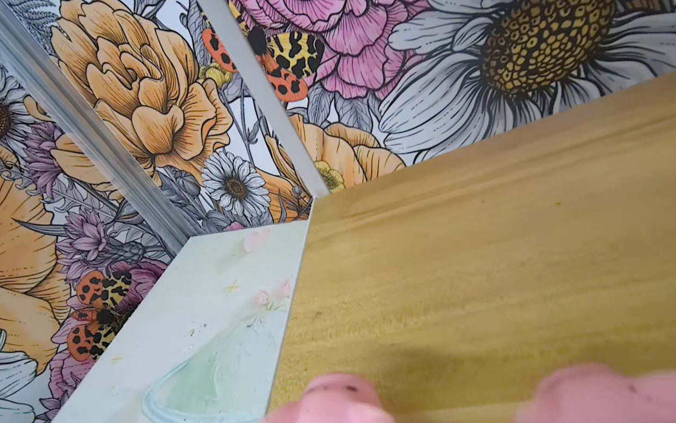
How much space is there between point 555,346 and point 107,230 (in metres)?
0.693

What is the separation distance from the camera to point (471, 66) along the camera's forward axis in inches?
15.00

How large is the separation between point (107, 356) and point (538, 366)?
0.597m

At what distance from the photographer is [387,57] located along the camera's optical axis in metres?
0.404

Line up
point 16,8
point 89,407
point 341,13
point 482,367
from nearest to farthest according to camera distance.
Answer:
point 482,367, point 341,13, point 89,407, point 16,8

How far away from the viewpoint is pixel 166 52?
0.500 metres

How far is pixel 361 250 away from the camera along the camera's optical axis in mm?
178

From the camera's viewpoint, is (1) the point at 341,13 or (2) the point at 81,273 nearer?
(1) the point at 341,13

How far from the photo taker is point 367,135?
0.468 m

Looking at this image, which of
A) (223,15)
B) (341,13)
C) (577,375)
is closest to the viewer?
(577,375)

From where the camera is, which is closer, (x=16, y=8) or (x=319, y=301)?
(x=319, y=301)

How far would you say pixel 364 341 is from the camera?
0.136 meters

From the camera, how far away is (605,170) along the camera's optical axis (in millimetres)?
150

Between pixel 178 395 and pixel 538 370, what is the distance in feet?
1.330

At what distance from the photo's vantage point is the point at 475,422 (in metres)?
0.097

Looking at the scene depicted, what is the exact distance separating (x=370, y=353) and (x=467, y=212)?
75 mm

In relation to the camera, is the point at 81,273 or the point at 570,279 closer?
the point at 570,279

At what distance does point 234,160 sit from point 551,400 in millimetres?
551

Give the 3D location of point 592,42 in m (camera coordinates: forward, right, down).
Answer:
(0.336, 0.214, -0.129)

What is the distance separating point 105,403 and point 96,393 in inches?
1.34

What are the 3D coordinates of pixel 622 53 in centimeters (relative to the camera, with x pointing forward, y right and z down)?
(33.4, 23.7, -11.9)

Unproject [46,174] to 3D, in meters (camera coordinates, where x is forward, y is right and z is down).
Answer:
(0.563, -0.442, -0.048)

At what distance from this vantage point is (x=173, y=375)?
421 mm
